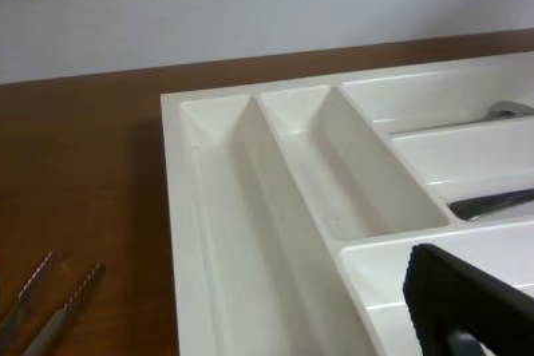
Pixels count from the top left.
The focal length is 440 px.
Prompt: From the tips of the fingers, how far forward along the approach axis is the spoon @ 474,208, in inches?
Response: 8

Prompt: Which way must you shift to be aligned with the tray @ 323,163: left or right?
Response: right

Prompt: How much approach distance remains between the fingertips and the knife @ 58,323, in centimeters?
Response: 12

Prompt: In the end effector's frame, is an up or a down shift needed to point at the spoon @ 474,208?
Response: down

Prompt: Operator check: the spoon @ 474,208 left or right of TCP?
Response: right

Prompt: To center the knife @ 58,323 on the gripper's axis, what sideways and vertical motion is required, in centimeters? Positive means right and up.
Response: (-9, -17)

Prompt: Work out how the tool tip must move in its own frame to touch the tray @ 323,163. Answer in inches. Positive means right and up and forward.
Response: (4, -6, 11)

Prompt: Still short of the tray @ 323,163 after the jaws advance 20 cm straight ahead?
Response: yes

